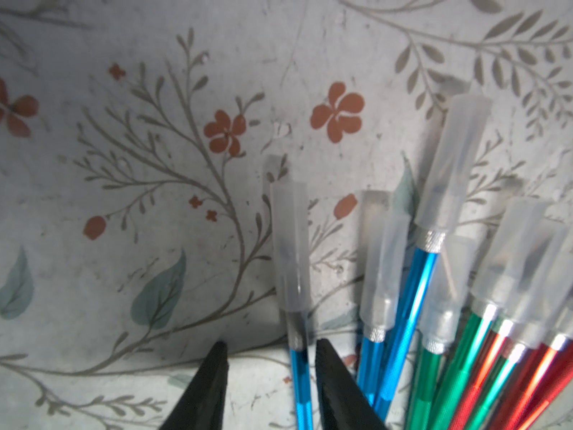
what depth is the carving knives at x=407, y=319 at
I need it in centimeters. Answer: 9.9 centimeters
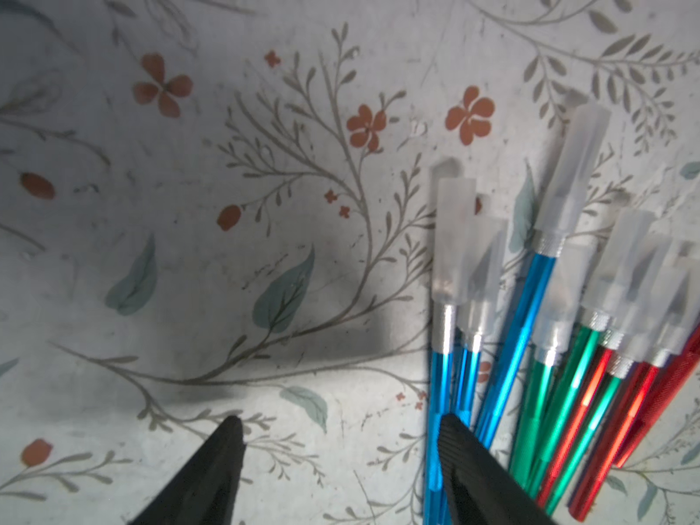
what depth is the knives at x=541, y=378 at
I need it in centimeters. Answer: 13.0 centimeters
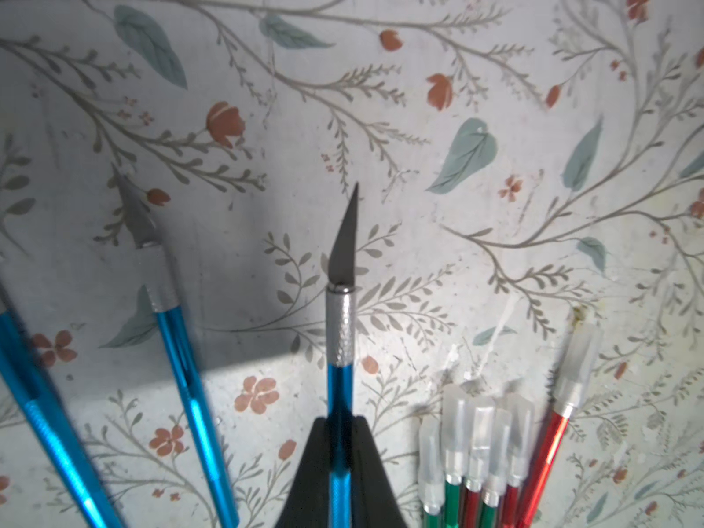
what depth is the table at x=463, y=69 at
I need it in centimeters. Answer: 11.2 centimeters
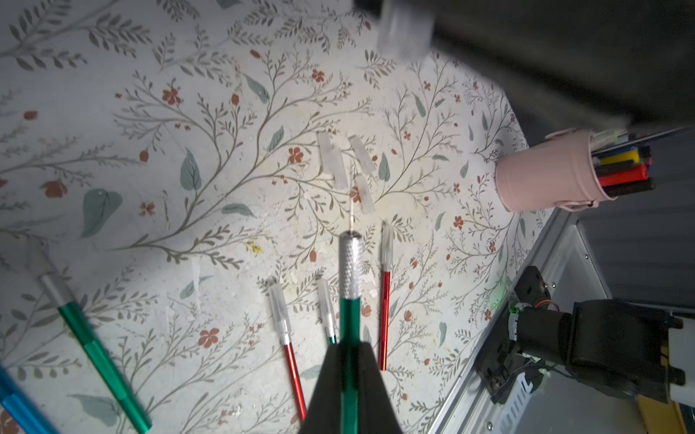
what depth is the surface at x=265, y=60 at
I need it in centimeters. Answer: 23.6 centimeters
